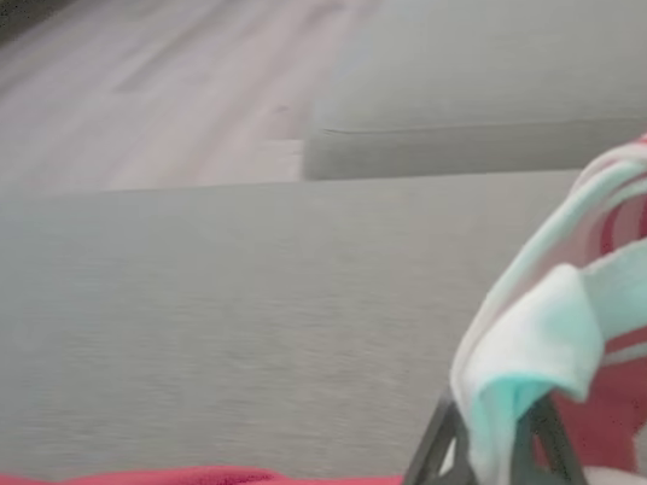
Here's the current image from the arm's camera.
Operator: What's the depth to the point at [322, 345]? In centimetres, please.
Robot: 28.5 cm
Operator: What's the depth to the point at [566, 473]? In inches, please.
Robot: 2.9 in
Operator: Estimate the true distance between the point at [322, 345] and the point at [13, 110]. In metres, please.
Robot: 1.919 m
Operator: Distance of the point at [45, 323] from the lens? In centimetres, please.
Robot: 37.2 cm
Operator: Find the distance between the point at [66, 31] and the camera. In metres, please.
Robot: 2.493 m
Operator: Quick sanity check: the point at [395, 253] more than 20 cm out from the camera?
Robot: yep
